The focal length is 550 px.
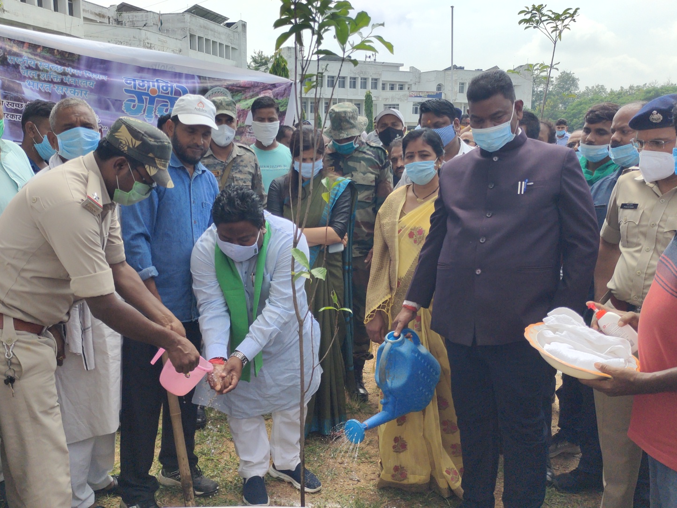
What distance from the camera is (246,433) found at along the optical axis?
307 cm

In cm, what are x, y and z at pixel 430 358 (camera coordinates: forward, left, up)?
(292, -48, -55)

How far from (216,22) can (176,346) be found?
41.8 meters

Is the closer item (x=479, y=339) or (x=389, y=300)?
(x=479, y=339)

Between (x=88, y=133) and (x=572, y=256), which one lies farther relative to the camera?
(x=88, y=133)

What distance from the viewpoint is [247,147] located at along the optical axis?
4542 mm

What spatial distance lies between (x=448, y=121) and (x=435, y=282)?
2.08 metres

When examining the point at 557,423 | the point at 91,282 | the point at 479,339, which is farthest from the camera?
the point at 557,423

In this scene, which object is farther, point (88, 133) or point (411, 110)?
point (411, 110)

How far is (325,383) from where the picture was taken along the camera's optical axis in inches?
148

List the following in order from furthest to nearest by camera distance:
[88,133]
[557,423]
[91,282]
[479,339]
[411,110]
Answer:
[411,110]
[557,423]
[88,133]
[479,339]
[91,282]

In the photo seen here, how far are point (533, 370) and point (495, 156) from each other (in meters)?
1.01

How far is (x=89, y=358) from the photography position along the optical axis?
8.80ft

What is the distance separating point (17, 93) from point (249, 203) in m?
3.44

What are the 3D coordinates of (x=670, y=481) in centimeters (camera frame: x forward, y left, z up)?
(189, -111, -76)

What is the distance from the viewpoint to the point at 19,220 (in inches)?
84.6

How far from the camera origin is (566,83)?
64275 mm

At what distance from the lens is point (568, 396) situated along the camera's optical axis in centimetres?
380

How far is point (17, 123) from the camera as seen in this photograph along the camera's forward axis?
4910 millimetres

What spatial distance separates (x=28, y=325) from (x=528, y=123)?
447cm

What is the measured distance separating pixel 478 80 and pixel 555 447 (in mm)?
2535

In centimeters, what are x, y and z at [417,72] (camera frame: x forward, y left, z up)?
(5444, -772, 1793)

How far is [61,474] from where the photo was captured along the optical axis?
7.51 ft
